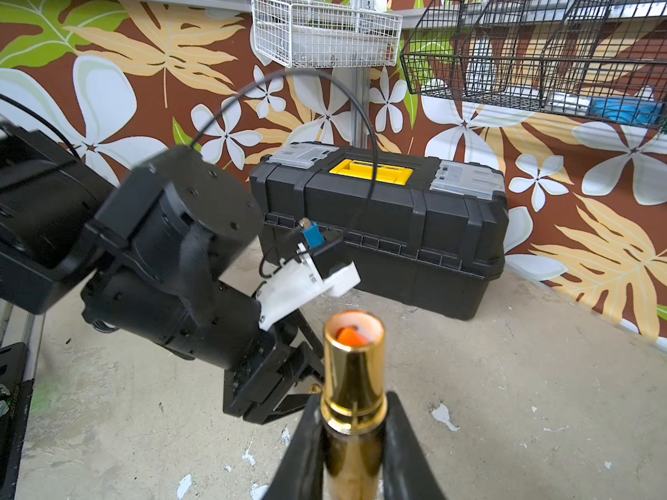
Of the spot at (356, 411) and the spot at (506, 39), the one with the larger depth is the spot at (506, 39).
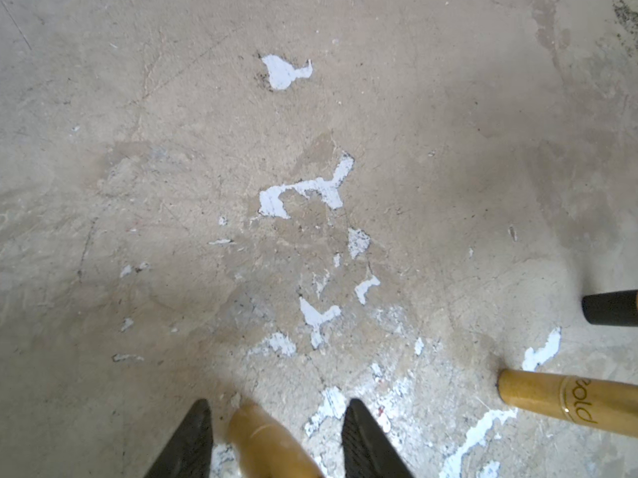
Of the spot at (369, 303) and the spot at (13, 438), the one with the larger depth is the spot at (369, 303).
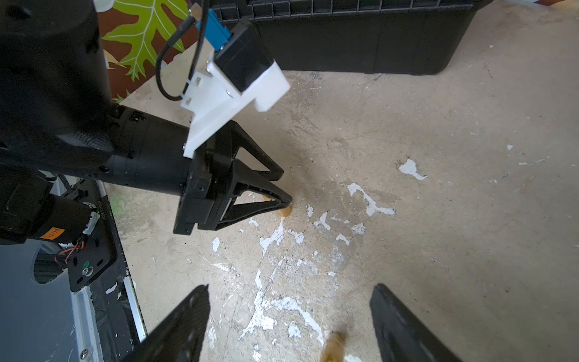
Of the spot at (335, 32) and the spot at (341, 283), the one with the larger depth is the spot at (335, 32).
